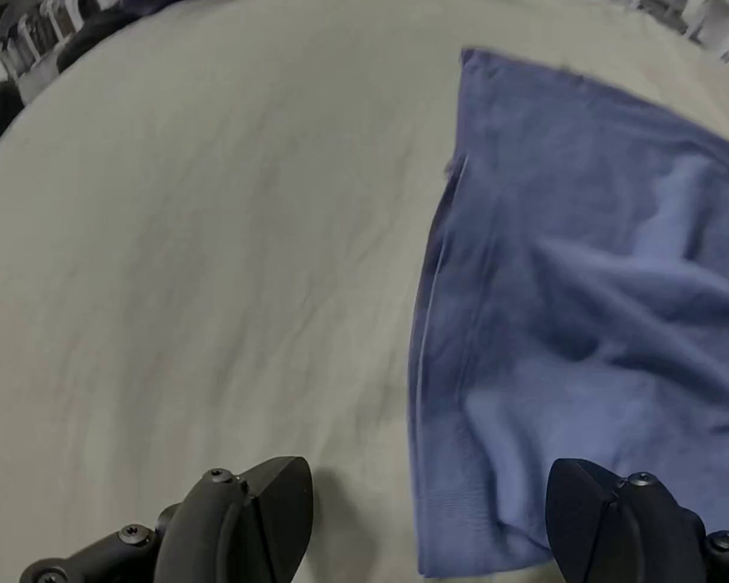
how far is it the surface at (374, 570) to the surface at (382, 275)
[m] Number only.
0.115
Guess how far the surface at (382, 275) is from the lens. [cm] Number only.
14.2
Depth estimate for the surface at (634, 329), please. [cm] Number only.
11.8
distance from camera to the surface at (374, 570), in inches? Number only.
3.6
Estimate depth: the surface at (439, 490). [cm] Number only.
10.3
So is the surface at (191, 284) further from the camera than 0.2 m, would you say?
no
